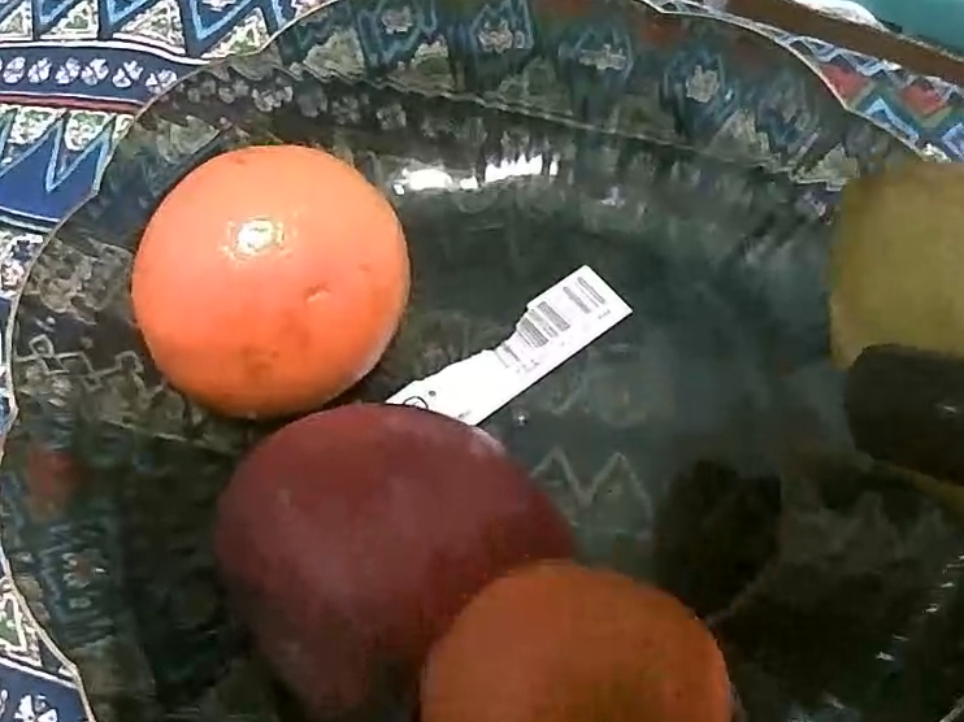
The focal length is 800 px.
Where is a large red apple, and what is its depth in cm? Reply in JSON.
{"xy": [364, 523], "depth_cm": 13.0}
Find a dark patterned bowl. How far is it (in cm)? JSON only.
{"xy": [545, 125], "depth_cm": 23.7}
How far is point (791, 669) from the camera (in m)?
0.184
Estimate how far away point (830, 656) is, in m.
0.181
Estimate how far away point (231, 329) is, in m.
0.159
